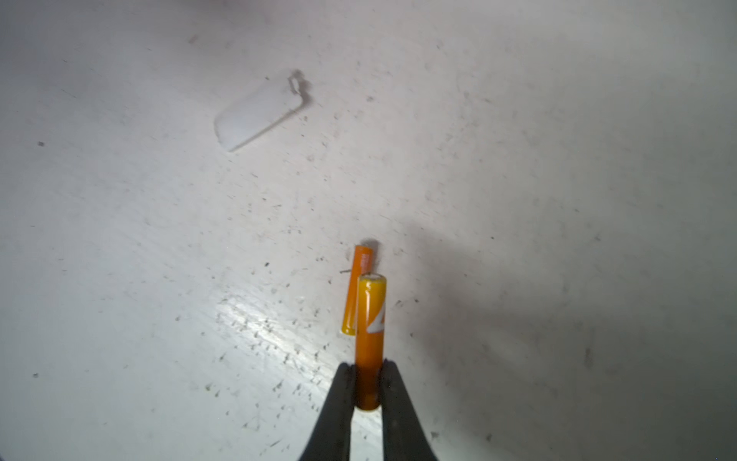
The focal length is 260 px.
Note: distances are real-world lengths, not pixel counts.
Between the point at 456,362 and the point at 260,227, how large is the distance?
0.128 meters

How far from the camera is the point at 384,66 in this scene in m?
0.157

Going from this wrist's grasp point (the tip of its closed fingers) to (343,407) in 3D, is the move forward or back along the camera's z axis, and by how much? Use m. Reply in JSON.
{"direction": "back", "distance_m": 0.024}

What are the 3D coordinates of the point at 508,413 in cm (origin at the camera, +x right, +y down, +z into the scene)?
(6.8, 8.4, 12.4)

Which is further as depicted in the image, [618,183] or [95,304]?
[95,304]

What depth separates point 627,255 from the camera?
0.409ft

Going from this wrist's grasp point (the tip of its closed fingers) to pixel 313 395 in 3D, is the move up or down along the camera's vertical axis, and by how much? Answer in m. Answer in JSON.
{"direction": "down", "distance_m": 0.034}

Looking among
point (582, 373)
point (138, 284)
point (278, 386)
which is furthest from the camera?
point (138, 284)

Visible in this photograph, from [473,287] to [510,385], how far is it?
4.6 centimetres

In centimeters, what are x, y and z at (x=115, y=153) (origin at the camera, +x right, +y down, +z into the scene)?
(-17.5, -4.7, 17.9)

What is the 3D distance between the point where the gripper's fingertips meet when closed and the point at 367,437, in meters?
0.062

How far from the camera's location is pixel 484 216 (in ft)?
0.449

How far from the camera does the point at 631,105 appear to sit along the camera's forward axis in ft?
0.438

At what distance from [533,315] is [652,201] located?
78mm

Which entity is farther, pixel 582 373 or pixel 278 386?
pixel 278 386

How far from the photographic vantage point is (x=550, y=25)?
0.145 metres

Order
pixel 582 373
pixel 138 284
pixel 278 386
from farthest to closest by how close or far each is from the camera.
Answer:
pixel 138 284 → pixel 278 386 → pixel 582 373

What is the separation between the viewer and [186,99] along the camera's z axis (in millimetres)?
176

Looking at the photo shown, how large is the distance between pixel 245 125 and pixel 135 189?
0.089m

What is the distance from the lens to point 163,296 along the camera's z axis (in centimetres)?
15.9

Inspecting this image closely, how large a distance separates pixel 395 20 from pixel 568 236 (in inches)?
6.01

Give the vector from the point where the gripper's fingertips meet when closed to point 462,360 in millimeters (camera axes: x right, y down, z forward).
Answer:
(49, 12, 35)

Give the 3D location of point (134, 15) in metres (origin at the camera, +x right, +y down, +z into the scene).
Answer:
(-0.174, -0.147, 0.193)

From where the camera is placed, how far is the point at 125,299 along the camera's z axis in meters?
0.163

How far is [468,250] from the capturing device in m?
0.136

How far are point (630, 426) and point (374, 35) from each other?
230mm

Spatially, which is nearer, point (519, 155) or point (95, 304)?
point (519, 155)
